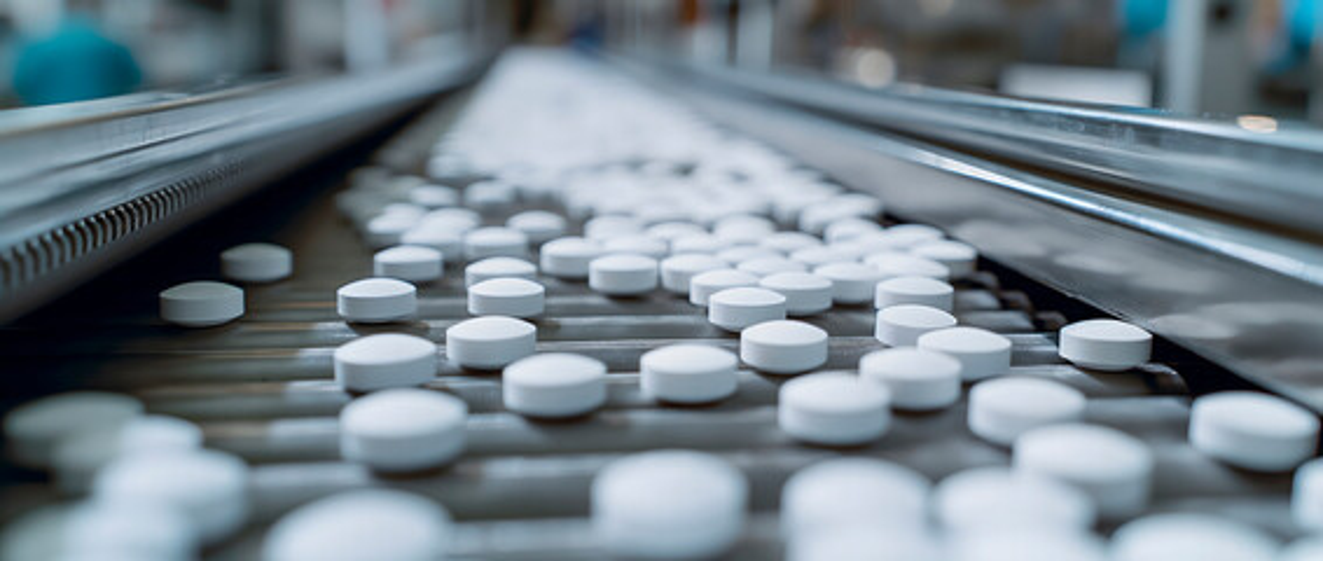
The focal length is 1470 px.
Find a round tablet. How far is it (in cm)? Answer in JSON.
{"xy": [1008, 503], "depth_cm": 9.3}
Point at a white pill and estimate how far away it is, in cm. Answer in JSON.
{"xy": [183, 487], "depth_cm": 9.3}
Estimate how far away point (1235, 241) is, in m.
0.117
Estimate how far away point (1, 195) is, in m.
0.111
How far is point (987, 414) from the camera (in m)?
0.110
